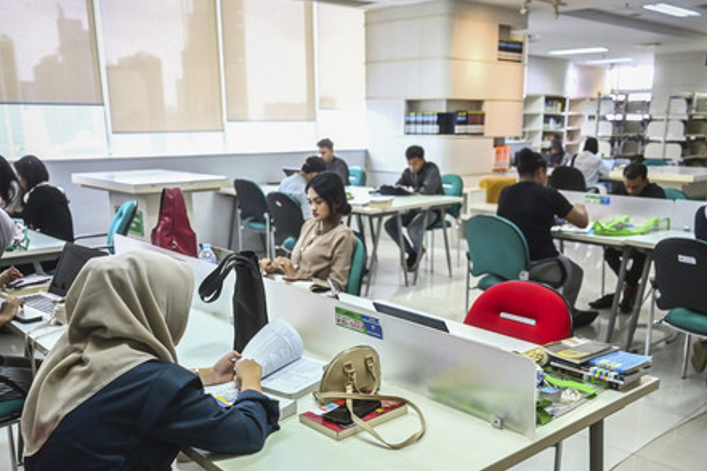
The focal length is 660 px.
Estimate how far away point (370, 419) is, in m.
1.72
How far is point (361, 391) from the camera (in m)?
1.79
